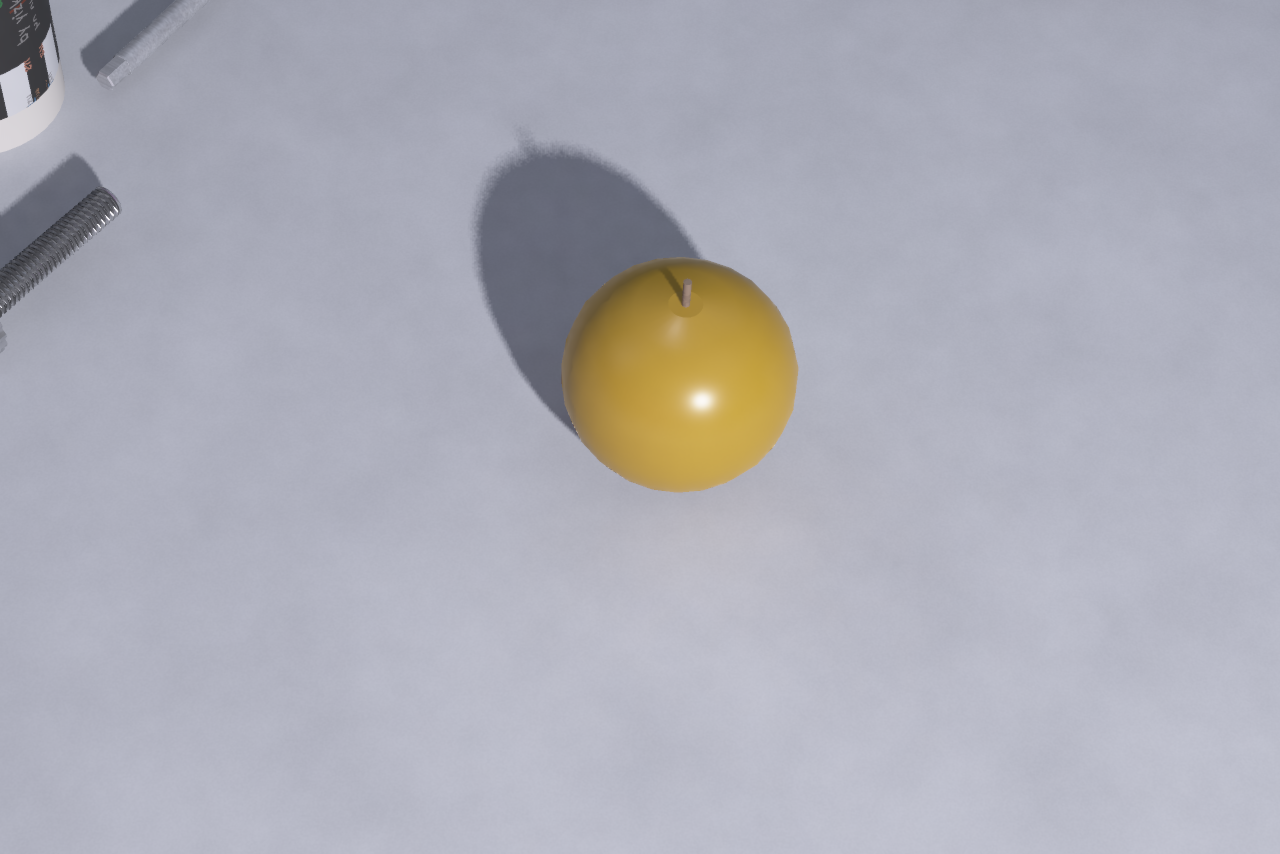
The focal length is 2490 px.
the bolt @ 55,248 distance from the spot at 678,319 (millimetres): 216
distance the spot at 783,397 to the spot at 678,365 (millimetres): 38
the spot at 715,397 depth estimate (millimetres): 737
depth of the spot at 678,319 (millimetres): 741
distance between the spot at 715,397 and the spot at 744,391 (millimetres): 10
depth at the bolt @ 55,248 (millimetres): 813
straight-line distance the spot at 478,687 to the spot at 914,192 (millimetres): 250
